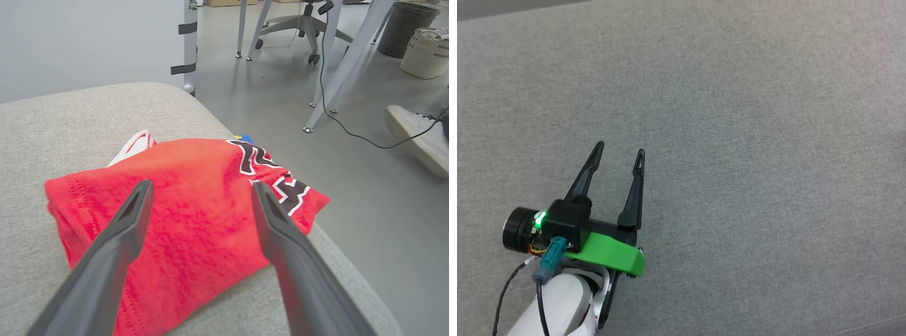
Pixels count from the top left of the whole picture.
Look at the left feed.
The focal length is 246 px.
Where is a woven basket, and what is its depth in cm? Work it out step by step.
Location: (431, 56)
Opposite edges: (425, 79), (442, 28)
Apparent size = √((442 - 425)² + (79 - 28)²) = 54 px
Actual size ≈ 32.0 cm
Depth = focal length × actual size / apparent size = 246 × 32.0 / 54 = 145.8 cm
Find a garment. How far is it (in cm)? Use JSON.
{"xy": [184, 221], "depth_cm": 16.8}
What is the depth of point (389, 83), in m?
1.522
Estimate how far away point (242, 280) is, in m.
0.169
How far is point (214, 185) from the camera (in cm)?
18.3
